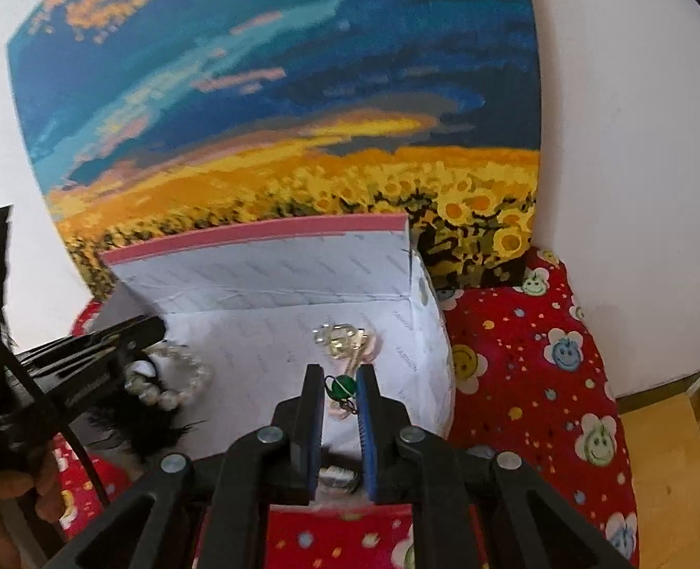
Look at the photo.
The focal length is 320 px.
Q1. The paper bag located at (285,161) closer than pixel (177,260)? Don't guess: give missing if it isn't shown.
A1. missing

Q2. Give a pixel on a sunflower-field painting, and its distance along the optical axis in mm. Don't guess: give missing if it isn't shown.
A2. (284,90), 175 millimetres

